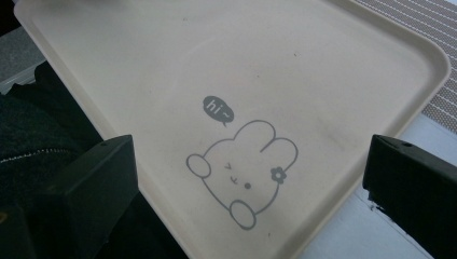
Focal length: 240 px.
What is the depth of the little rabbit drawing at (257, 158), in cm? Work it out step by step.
Physical size ≈ 6.9 cm
Edges: (214, 197), (282, 137)
Size in the image = √((282 − 214)² + (197 − 137)²) = 91 px
Distance = focal length × physical size ÷ size in the image = 240 × 6.9 ÷ 91 = 18.2 cm
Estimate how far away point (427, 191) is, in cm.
6.9
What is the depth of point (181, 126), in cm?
19.2
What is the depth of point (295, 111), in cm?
19.5
